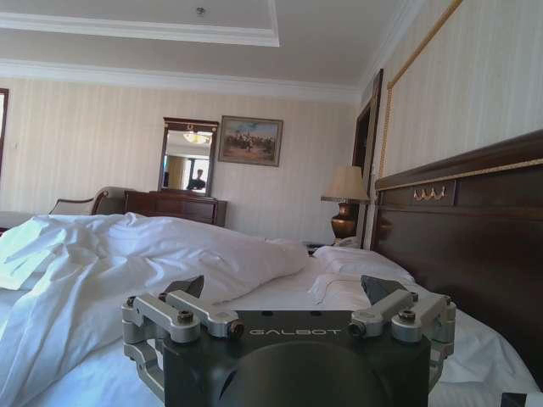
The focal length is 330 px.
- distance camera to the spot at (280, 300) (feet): 4
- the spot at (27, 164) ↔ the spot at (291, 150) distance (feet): 12
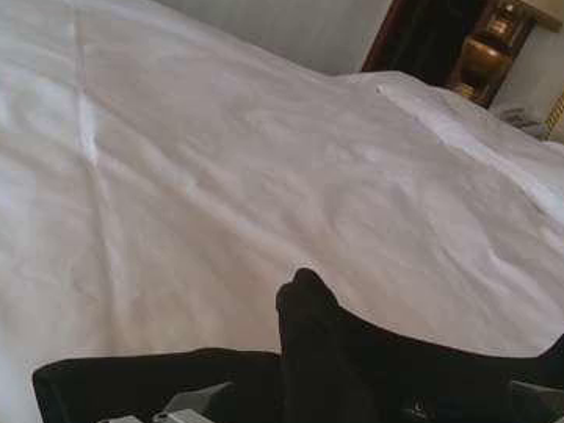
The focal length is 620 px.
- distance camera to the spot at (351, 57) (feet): 12
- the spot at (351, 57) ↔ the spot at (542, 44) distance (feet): 5
